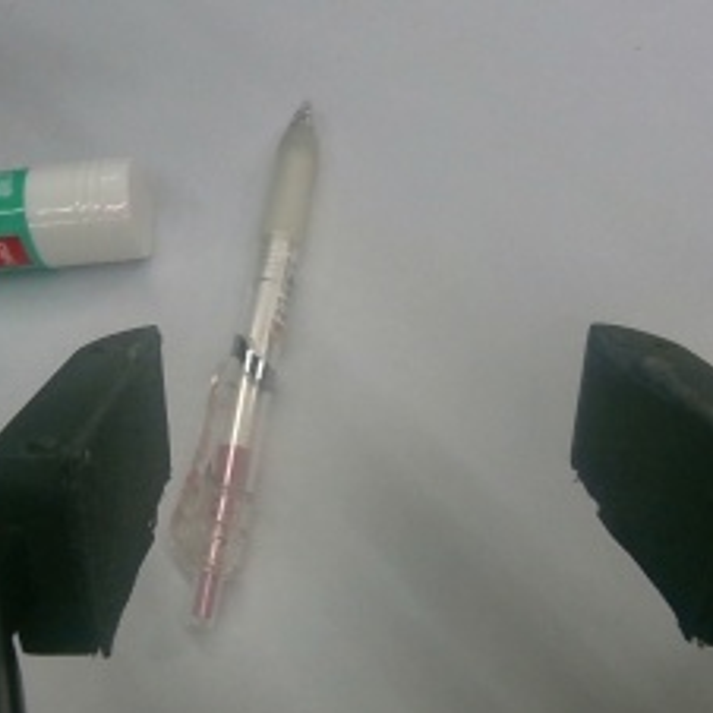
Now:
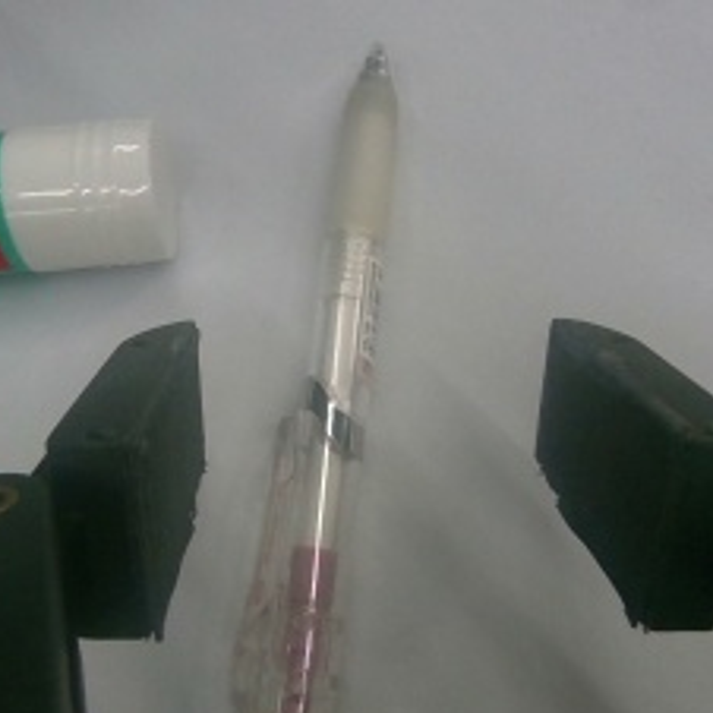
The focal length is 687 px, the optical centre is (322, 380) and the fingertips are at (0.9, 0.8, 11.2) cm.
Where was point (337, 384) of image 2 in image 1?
[256, 338]
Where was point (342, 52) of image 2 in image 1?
[282, 109]
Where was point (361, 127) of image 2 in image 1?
[287, 160]
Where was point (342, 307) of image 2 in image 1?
[264, 287]
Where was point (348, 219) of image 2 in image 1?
[275, 226]
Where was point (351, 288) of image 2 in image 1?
[272, 274]
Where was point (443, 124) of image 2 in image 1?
[353, 158]
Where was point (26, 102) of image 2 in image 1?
[44, 147]
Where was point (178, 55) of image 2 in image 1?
[158, 111]
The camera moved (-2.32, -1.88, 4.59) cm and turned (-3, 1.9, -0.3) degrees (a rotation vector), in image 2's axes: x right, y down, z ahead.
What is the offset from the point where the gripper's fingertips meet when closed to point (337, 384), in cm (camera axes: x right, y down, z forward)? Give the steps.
Match in image 1: (256, 338)
Lens distortion: small
With the camera's turn undone = (256, 338) rotated by (3, -1.9, 0.3) degrees = (233, 301)
Shift in x = 233 - 337 = -104 px
Pixels from centre = 233 - 322 = -89 px
Depth = (focal length × move right - pixels from centre × move ahead) / shift = (687 × (-2.32) - (-89) × 4.59) / (-104) = (-1593.84 - (-408.51)) / (-104) = -1185.33 / (-104) = 11.4 cm
Right of the camera = (x - centre x) × depth / focal length = (337 - 322) × 11.4 / 687 = 0.2 cm
Down from the camera = (y - centre y) × depth / focal length = (384 - 380) × 11.4 / 687 = 0.1 cm
Offset = (right, down, depth) - fingertips = (0.2, 0.1, 11.4) - (0.9, 0.8, 11.2) = (-0.7, -0.7, 0.2) cm
If I closed now, would that point be between the fingertips? yes
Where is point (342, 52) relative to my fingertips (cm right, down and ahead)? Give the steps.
Match in image 1: (282, 109)
Lens distortion: small
With the camera's turn undone = (282, 109) rotated by (3, -1.9, 0.3) degrees = (259, 65)
Shift in x = 259 - 342 = -83 px
Pixels from centre = 259 - 322 = -63 px
Depth = (focal length × move right - pixels from centre × move ahead) / shift = (687 × (-2.32) - (-63) × 4.59) / (-83) = (-1593.84 - (-289.17)) / (-83) = -1304.67 / (-83) = 15.7 cm
Right of the camera = (x - centre x) × depth / focal length = (342 - 322) × 15.7 / 687 = 0.5 cm
Down from the camera = (y - centre y) × depth / focal length = (52 - 380) × 15.7 / 687 = -7.5 cm
Offset = (right, down, depth) - fingertips = (0.5, -7.5, 15.7) - (0.9, 0.8, 11.2) = (-0.4, -8.3, 4.5) cm
If I closed now, would that point be between the fingertips? no
